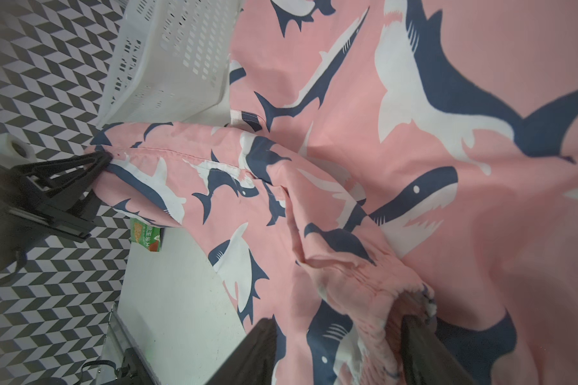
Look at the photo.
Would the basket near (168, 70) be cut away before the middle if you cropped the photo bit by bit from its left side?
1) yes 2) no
1) yes
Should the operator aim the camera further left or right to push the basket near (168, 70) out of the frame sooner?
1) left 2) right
2) right
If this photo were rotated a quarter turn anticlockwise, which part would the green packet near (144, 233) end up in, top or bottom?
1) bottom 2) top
1) bottom
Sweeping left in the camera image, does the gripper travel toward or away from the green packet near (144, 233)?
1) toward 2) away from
1) toward
